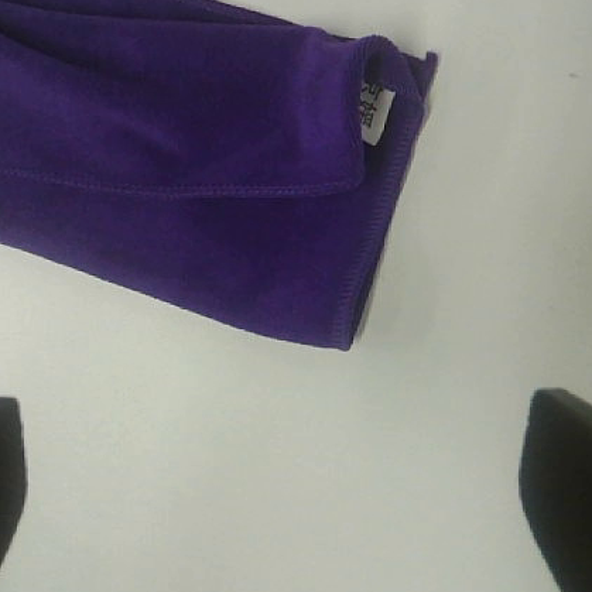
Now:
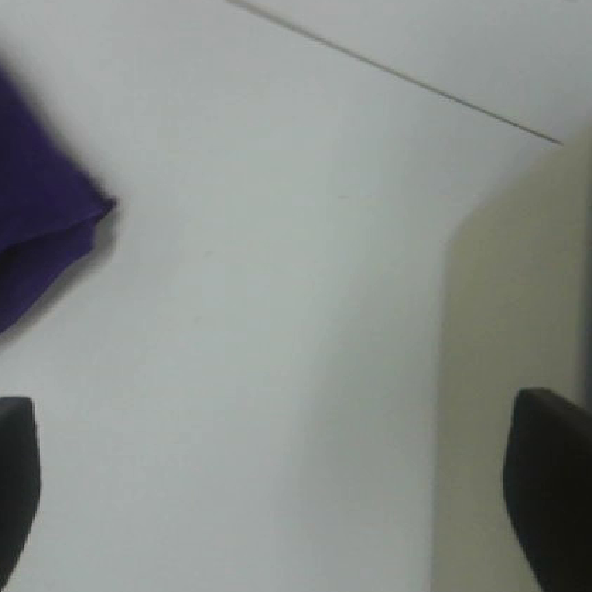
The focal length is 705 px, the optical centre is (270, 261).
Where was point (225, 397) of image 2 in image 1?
[429, 365]
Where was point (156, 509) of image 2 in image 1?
[342, 507]
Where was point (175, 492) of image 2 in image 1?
[367, 487]
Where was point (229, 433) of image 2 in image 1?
[437, 412]
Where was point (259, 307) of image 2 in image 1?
[475, 237]
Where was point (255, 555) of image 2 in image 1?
[478, 571]
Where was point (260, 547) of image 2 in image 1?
[485, 561]
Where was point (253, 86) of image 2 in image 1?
out of view
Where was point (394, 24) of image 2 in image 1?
out of view
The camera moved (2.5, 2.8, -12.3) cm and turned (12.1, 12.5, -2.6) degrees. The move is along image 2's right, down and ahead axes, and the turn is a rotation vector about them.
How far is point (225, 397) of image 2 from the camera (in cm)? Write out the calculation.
Match in image 1: (429, 365)
Lens distortion: small
With the camera's turn undone = (429, 365) rotated by (-12.1, -12.5, 2.6) degrees = (268, 524)
Shift in y = 524 − 397 = 127 px
Pixels from centre = 524 − 261 = 263 px
Depth = (focal length × move down − pixels from centre × move ahead) ÷ shift = (705 × 2.8 − 263 × (-12.3)) ÷ 127 = (1974 − (-3234.9)) ÷ 127 = 5208.9 ÷ 127 = 41.0 cm
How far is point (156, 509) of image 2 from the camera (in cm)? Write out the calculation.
Match in image 1: (342, 507)
Lens distortion: small
With the camera's turn undone = (342, 507) rotated by (-12.1, -12.5, 2.6) degrees = (170, 692)
Shift in y = 692 − 509 = 183 px
Pixels from centre = 692 − 261 = 431 px
Depth = (focal length × move down − pixels from centre × move ahead) ÷ shift = (705 × 2.8 − 431 × (-12.3)) ÷ 183 = (1974 − (-5301.3)) ÷ 183 = 7275.3 ÷ 183 = 39.8 cm
